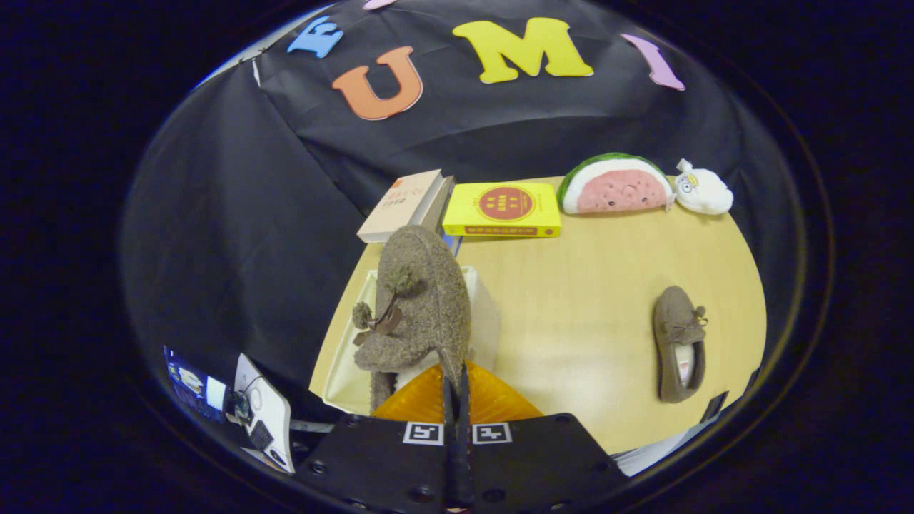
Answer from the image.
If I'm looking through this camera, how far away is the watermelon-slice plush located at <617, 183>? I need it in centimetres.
approximately 39.0 centimetres
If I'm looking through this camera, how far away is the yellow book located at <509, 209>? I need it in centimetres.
approximately 50.8 centimetres
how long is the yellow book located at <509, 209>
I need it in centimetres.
approximately 26.3 centimetres
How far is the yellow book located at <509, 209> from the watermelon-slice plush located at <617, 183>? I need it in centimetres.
approximately 26.5 centimetres
